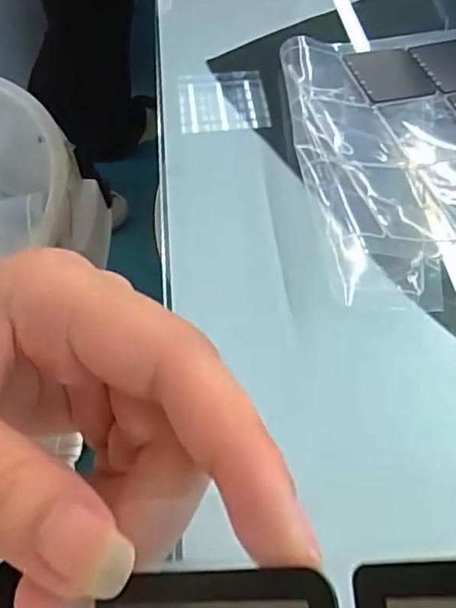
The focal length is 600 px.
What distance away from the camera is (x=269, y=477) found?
113mm

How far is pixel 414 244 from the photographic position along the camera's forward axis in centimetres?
32.4

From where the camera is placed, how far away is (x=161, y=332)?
4.99 inches

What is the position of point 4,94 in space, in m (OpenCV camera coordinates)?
(-0.280, -0.261, 0.702)

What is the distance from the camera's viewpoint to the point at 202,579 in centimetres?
11.6

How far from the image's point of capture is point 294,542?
11.0 cm

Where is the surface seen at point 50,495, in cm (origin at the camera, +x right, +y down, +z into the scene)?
(-3.6, 3.7, 12.6)

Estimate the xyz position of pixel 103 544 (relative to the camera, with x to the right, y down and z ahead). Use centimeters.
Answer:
(-2.4, 4.4, 12.1)

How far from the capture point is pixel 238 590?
0.367ft

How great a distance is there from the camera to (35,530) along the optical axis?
0.124 metres

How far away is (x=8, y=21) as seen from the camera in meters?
1.218

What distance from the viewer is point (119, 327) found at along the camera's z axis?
0.415 ft
